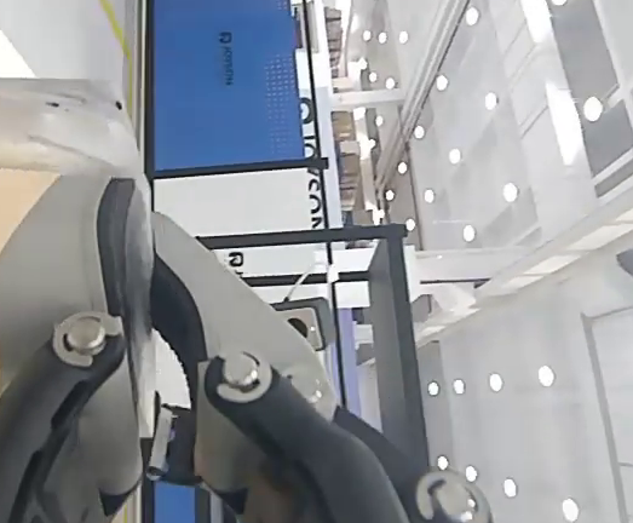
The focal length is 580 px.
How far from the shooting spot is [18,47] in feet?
6.194

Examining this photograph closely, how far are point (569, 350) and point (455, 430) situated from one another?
5.015 ft

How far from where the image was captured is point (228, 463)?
89 millimetres

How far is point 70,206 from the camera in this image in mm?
105

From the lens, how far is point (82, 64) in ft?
8.368

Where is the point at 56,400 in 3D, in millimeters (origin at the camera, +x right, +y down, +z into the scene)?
(-37, 20, 79)

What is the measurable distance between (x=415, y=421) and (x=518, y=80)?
5.165 meters

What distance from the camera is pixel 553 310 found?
19.306ft

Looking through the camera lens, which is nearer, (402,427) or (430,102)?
(402,427)

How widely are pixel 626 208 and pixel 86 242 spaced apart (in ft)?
17.303

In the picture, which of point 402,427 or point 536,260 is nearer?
point 402,427

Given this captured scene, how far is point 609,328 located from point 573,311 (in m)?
0.367

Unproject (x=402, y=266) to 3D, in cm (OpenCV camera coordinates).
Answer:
(13.8, 0.8, 101.9)

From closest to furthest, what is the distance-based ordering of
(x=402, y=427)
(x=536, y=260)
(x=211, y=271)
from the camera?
(x=211, y=271) → (x=402, y=427) → (x=536, y=260)

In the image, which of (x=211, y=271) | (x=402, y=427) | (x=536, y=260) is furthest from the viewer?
(x=536, y=260)

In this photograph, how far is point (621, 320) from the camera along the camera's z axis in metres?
5.300

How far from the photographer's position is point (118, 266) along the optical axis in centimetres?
10.4

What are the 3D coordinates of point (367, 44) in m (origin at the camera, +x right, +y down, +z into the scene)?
(0.514, -2.150, 5.843)

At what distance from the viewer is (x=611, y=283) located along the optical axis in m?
5.407

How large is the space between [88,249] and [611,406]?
584.5 centimetres

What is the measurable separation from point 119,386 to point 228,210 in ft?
10.733

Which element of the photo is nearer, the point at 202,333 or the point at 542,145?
the point at 202,333

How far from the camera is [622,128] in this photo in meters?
5.152
